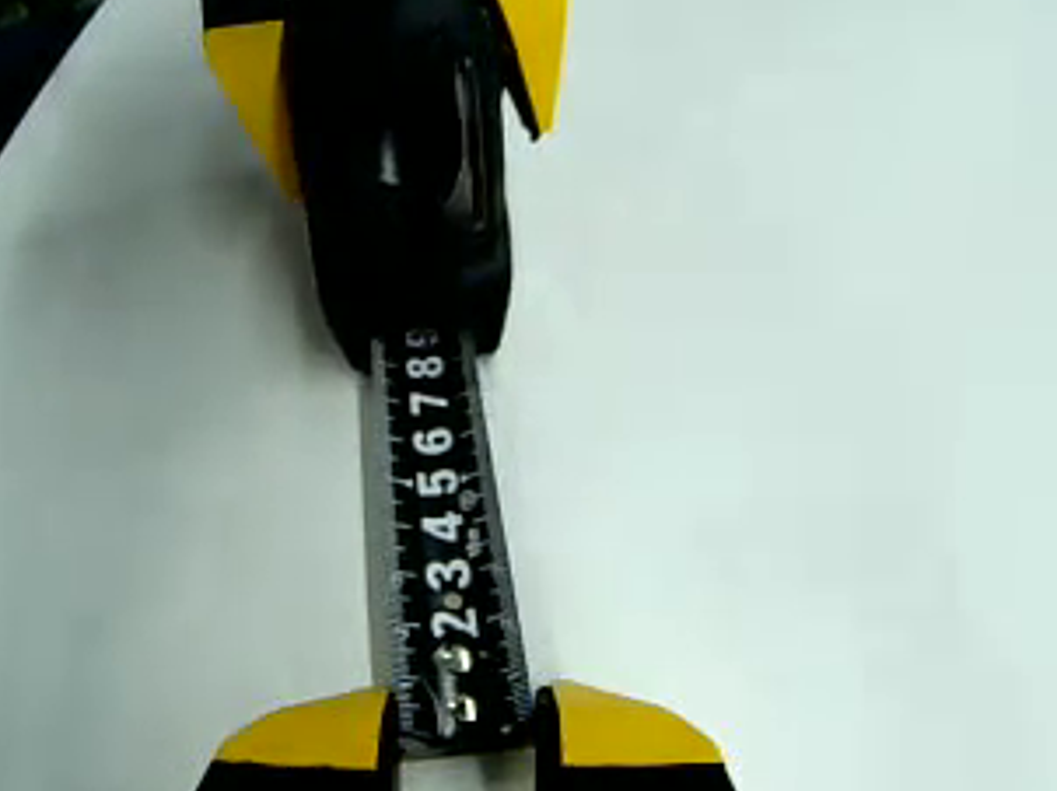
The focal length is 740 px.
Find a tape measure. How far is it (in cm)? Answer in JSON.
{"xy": [456, 673], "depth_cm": 11.6}
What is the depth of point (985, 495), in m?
0.144
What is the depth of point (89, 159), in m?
0.251
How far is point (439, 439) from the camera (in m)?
0.151
